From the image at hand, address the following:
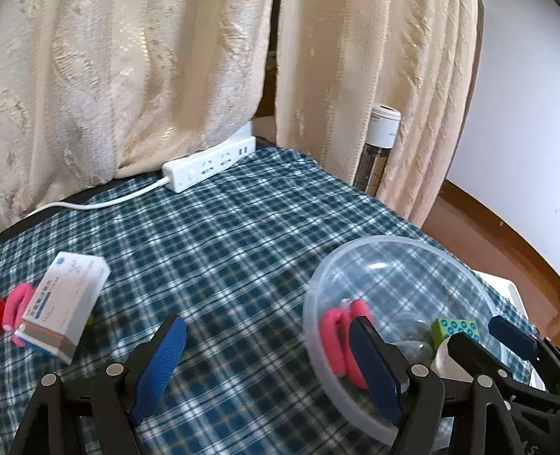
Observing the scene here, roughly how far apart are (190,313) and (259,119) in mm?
461

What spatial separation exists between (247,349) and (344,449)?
0.375 feet

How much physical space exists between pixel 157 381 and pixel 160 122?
421 millimetres

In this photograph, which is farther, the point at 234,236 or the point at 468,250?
the point at 468,250

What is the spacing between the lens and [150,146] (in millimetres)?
371

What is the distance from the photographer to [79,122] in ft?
0.772

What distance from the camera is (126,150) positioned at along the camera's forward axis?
0.351 metres

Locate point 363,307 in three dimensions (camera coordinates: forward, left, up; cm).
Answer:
(19.8, -7.2, -6.6)

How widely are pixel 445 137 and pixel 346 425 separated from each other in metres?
1.366

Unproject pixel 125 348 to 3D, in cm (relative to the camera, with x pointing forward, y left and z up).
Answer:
(16.9, 13.2, -10.2)

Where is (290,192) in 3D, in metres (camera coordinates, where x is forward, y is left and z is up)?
(0.381, -0.016, 0.053)

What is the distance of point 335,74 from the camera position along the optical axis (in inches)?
17.62

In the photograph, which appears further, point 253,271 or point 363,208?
point 363,208

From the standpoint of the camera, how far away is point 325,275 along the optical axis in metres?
0.220

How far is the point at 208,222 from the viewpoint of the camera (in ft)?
1.014

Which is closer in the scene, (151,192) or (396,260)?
(396,260)

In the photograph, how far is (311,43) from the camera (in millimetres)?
433

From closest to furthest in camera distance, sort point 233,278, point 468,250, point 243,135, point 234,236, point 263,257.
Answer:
1. point 233,278
2. point 263,257
3. point 234,236
4. point 243,135
5. point 468,250

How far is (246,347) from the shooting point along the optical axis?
19.0 cm

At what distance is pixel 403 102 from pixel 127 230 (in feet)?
2.725

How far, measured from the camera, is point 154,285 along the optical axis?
22.7 centimetres

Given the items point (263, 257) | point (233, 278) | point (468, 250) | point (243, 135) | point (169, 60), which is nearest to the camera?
point (233, 278)

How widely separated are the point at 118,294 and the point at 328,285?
208mm
